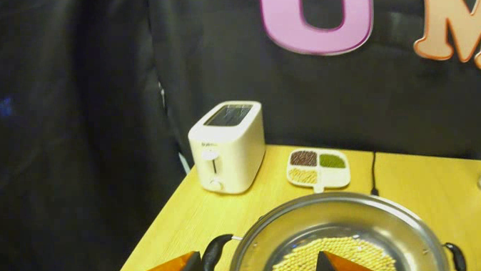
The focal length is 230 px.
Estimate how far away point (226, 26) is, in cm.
49.1
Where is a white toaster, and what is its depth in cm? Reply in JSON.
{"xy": [226, 133], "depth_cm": 45.1}
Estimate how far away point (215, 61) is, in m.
0.557
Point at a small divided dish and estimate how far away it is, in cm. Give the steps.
Location: (318, 165)
Endpoints: (286, 170), (349, 170)
Size in pixels = 349 − 286 = 63 px
Actual size ≈ 16.4 cm
Depth = focal length × actual size / size in pixels = 230 × 16.4 / 63 = 59.9 cm
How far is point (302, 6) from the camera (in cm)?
41.9
